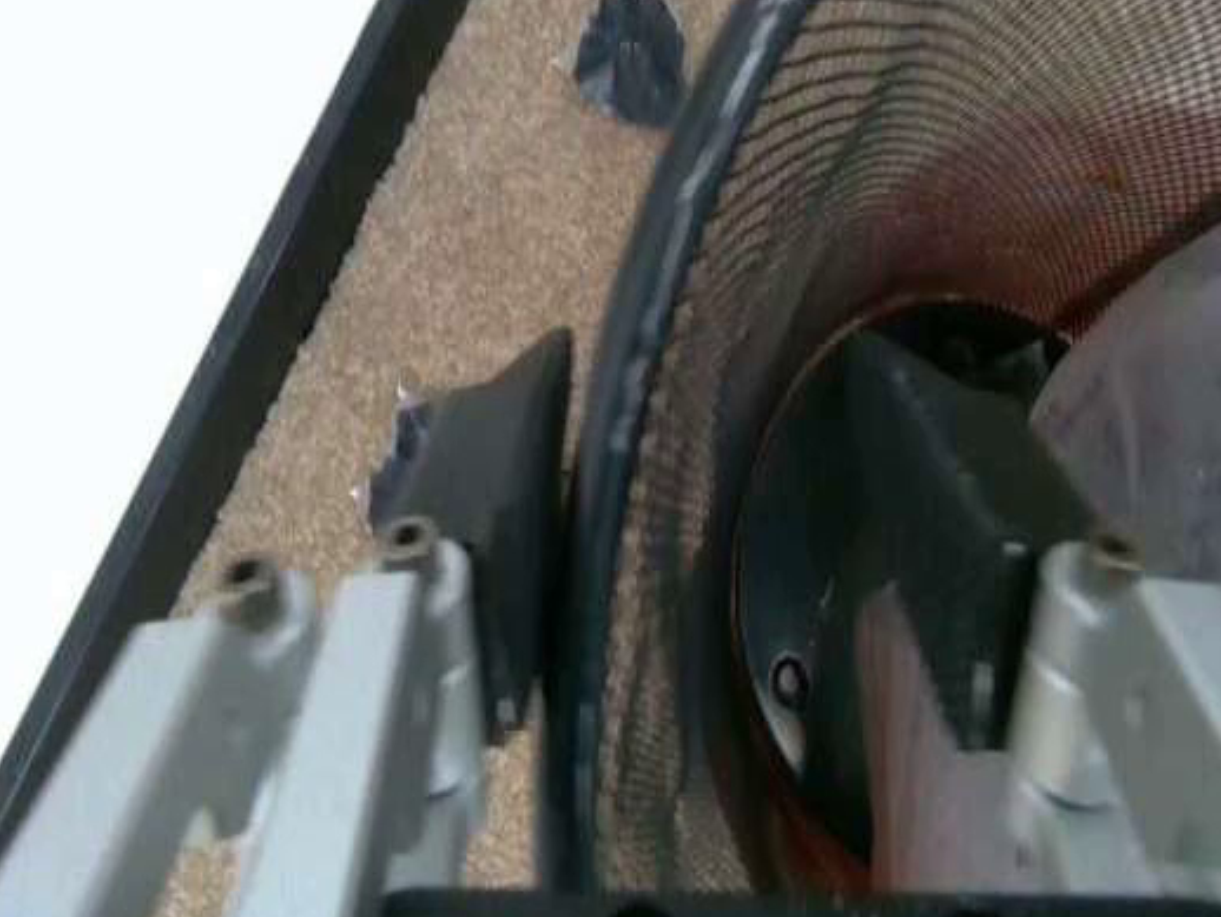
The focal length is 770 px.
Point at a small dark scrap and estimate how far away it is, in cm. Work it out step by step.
Location: (632, 50)
Edge pixels: (578, 56), (682, 56)
Span in the image = 682 - 578 = 104 px
Real span: about 5.1 cm
Distance = focal length * real span / span in the image = 770 * 5.1 / 104 = 37.8 cm
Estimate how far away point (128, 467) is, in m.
0.30
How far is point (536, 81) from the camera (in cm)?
37.4
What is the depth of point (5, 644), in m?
0.28
